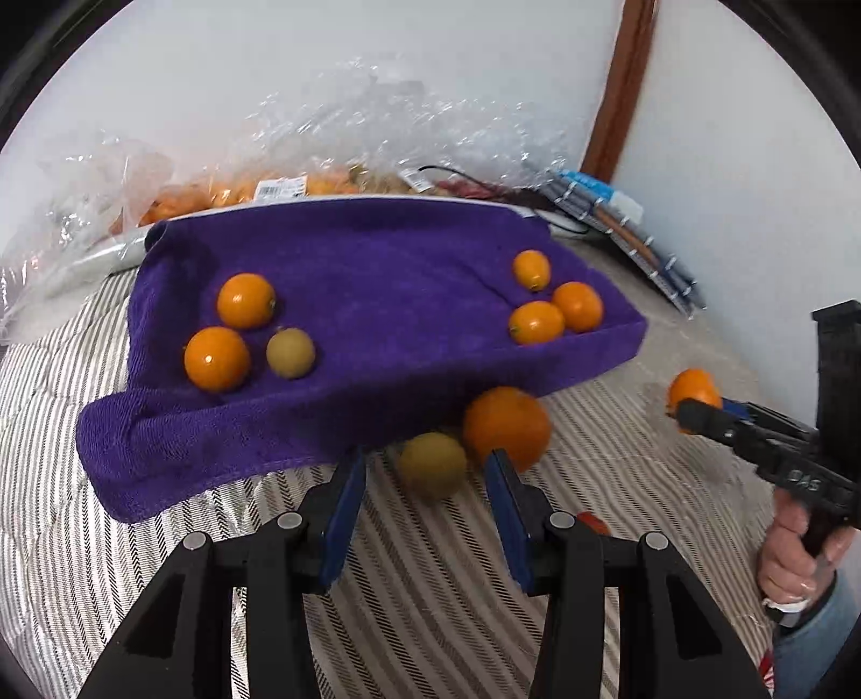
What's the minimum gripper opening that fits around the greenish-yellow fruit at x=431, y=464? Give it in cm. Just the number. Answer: 2.8
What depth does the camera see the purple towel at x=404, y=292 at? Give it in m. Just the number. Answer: 0.225
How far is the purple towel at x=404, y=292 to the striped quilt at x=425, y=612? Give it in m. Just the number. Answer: 0.193
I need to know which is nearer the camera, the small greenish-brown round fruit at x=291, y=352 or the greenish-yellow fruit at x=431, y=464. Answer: greenish-yellow fruit
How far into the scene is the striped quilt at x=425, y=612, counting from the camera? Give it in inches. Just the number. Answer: 4.0
